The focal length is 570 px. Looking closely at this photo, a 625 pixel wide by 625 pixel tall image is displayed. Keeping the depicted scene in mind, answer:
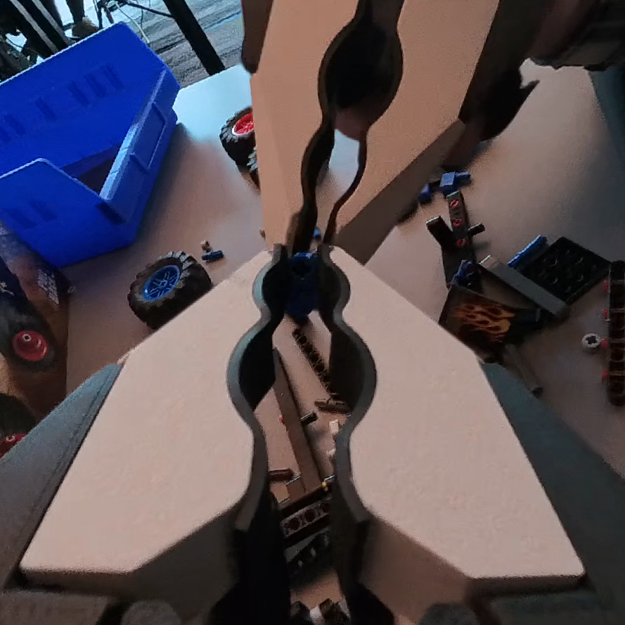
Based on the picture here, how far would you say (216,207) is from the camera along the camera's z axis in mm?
458

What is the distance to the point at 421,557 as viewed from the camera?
0.215ft

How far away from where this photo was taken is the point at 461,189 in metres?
0.348

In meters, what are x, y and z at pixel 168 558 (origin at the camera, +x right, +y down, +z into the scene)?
(-0.017, 0.028, 0.065)

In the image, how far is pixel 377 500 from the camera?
72 millimetres

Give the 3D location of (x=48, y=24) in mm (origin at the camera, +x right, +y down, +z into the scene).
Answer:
(-1369, -1491, 2919)

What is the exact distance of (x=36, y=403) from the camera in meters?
0.357

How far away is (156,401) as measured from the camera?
0.087 metres

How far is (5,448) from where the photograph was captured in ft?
1.023

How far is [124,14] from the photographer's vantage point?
330.1 cm

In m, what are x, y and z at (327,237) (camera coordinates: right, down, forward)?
(0.004, -0.020, 0.153)

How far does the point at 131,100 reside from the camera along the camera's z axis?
57.9 cm
